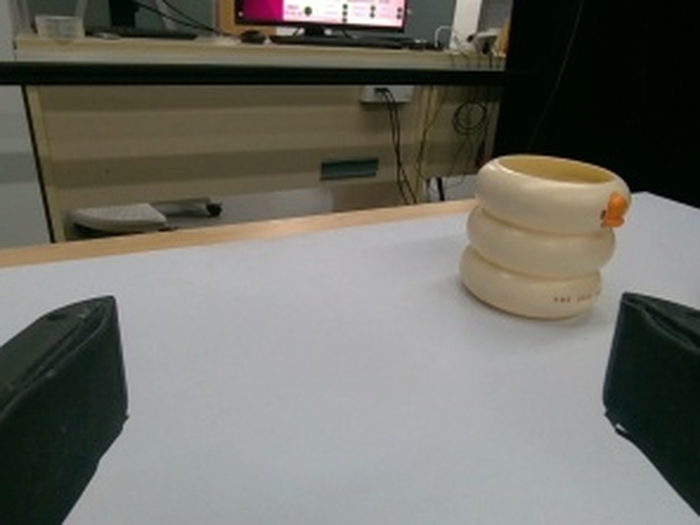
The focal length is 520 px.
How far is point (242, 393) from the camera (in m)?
0.281
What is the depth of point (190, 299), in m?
0.373
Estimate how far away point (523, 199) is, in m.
0.333
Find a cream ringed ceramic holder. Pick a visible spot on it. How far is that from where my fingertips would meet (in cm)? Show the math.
Where the fingertips would meet: at (354, 317), depth ~ 11.4 cm
Cream ringed ceramic holder: at (552, 206), depth ~ 32.6 cm
Forward = object depth - fingertip depth = 32.6 - 11.4 = 21.2 cm
Right of the fingertips ~ 14.4 cm
Down from the fingertips ~ -5.7 cm
Distance = sqrt(forward**2 + right**2 + down**2) = sqrt(21.2**2 + 14.4**2 + (-5.7)**2) = 26.3 cm
